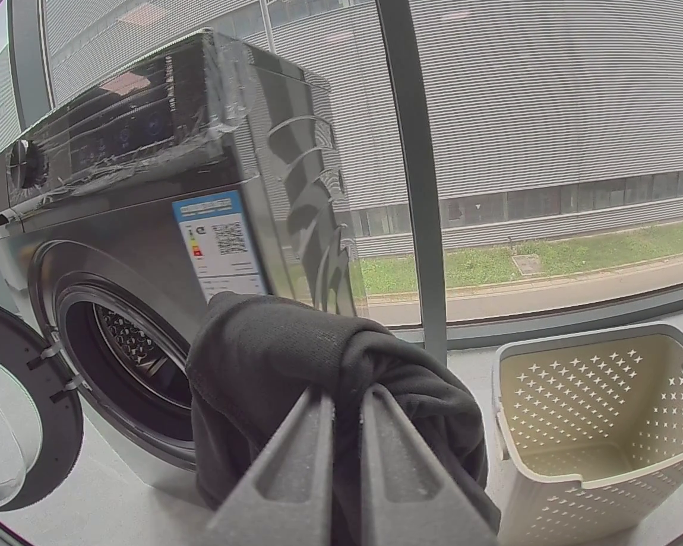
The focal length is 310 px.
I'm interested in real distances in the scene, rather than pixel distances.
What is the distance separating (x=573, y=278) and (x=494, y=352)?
1.146 feet

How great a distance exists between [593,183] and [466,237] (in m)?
0.412

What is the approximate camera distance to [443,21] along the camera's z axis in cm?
57.9

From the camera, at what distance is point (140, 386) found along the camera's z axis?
53.9 centimetres

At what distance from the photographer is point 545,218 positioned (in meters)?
0.787

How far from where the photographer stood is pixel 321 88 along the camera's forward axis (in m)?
0.470

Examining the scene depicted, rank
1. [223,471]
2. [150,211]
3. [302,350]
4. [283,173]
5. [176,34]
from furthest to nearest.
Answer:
[176,34] > [283,173] > [150,211] > [223,471] > [302,350]

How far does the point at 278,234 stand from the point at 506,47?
0.763 metres

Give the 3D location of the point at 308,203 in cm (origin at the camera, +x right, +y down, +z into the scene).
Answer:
(-4.0, -8.4, 36.5)

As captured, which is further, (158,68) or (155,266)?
(155,266)

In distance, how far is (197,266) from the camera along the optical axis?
0.266 meters

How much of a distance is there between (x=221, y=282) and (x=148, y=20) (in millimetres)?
1076

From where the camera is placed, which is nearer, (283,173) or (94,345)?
(283,173)

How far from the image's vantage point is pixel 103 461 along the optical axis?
74.4cm

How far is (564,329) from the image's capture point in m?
0.894

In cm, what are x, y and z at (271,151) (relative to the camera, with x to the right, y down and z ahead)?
(-6.6, -11.2, 26.7)

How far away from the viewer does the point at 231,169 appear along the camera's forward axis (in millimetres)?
219
